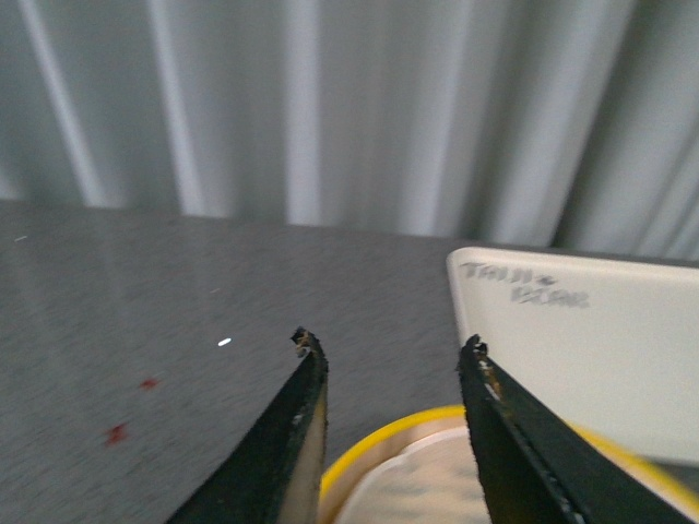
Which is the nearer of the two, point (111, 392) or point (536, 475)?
point (536, 475)

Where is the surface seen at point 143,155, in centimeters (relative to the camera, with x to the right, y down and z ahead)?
(-27.1, -14.9, 57.2)

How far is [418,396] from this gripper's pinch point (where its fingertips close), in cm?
26.4

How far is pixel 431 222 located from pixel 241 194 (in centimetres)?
25.7

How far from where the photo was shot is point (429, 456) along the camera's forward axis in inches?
10.25

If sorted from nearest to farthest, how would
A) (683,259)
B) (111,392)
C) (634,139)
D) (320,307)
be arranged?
1. (111,392)
2. (320,307)
3. (634,139)
4. (683,259)

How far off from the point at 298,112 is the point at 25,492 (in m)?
0.431

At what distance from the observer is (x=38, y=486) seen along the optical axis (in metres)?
0.266

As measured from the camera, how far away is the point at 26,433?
0.296 metres

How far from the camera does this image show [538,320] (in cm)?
45.0

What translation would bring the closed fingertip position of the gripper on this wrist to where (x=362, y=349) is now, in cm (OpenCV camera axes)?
(0.3, 5.2, 29.2)

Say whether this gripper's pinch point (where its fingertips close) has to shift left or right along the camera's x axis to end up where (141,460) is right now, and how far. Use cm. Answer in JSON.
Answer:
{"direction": "left", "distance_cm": 14.6}

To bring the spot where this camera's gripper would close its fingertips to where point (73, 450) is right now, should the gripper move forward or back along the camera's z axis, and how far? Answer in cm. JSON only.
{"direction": "forward", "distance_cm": 18.6}

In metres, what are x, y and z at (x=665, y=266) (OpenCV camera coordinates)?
(0.404, -0.002, 0.550)

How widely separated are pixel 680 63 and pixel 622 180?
0.425 feet

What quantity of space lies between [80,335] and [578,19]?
554 millimetres

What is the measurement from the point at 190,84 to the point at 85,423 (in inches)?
14.90

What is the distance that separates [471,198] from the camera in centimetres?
56.5

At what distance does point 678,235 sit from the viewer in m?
0.557

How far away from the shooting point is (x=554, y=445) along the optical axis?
67 mm

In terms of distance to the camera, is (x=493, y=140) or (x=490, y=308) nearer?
(x=490, y=308)

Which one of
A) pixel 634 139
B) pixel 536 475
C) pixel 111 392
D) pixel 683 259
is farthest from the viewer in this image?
pixel 683 259

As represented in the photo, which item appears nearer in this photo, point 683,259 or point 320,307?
point 320,307

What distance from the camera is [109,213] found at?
0.597 metres

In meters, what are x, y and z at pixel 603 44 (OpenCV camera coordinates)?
(0.254, -0.224, 0.431)

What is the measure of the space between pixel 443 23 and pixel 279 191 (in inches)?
10.88

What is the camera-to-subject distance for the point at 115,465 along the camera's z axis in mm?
281
